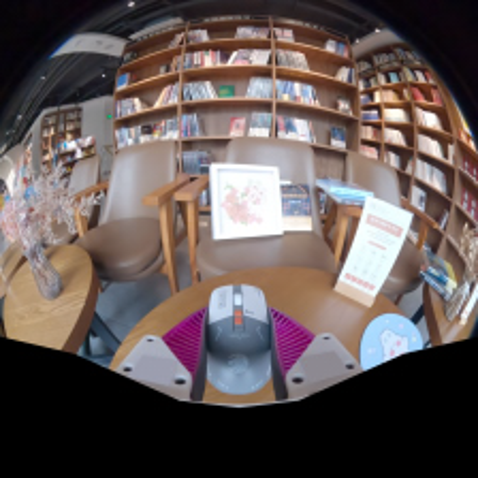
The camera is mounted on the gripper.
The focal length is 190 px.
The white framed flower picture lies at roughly 28.6 inches from the camera.
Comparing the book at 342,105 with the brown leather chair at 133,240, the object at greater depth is the book.
